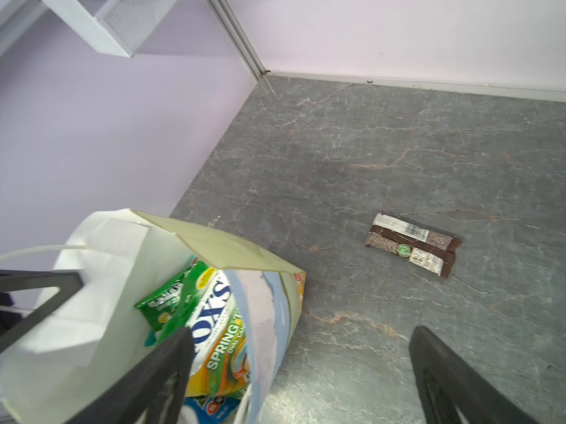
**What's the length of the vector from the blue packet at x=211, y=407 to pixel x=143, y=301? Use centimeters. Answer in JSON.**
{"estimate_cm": 13.8}

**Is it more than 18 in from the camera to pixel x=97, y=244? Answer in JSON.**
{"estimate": false}

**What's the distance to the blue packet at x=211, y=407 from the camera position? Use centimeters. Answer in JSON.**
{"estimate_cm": 28.2}

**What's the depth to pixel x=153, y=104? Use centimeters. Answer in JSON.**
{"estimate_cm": 58.3}

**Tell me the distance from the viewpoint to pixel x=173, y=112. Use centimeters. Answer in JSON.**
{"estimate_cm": 61.9}

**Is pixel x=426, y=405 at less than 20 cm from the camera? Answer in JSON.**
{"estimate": true}

